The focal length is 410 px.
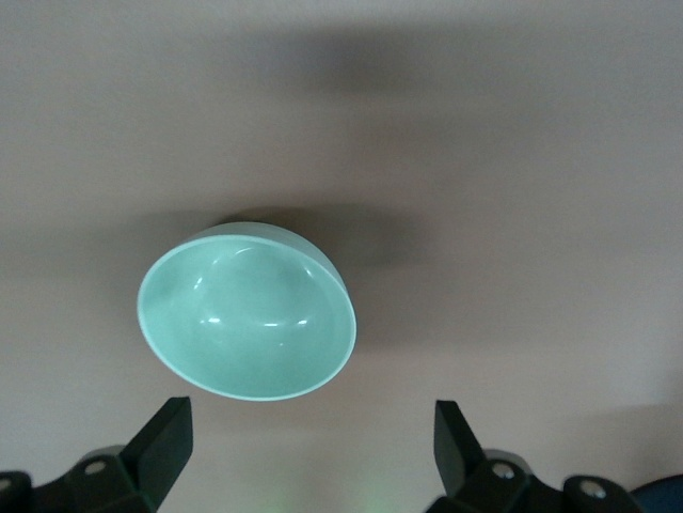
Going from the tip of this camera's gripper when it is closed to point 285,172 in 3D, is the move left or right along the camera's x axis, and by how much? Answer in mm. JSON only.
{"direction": "left", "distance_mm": 26}

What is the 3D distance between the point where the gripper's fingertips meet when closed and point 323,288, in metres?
0.13

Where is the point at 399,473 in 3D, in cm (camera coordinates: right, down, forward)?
(5.8, 22.7, 43.3)

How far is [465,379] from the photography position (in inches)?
14.03

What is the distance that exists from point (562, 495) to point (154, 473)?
11.1 cm

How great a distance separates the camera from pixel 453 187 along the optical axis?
0.26 m

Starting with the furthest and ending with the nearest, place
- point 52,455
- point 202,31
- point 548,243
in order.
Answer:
point 52,455
point 548,243
point 202,31

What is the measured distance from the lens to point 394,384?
14.18 inches

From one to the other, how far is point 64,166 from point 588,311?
0.38 m

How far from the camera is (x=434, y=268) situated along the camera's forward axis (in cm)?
29.6

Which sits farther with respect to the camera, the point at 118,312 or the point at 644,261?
the point at 118,312

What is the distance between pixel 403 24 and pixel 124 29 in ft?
0.49

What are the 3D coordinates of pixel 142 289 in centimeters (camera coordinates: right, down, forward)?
(-11.8, 1.8, 24.0)

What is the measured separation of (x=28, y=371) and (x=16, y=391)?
3.4cm

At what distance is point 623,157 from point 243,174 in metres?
0.24

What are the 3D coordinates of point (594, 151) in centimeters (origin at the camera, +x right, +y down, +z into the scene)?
(15.3, -6.5, 25.0)

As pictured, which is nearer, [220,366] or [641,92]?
[641,92]

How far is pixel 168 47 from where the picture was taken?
22.3 cm

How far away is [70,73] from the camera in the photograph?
230mm

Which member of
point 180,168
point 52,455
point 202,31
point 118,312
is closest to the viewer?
point 202,31

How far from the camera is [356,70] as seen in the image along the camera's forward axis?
22.8 centimetres

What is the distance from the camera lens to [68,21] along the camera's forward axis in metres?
0.22

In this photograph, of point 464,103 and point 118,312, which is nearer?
point 464,103

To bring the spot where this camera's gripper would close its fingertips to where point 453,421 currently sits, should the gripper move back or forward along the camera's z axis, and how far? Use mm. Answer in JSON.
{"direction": "back", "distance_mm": 35}

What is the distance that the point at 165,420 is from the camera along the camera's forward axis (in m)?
0.13

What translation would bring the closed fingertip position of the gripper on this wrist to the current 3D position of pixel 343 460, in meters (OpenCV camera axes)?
(0.010, 0.147, 0.257)

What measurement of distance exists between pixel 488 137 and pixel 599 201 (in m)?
0.09
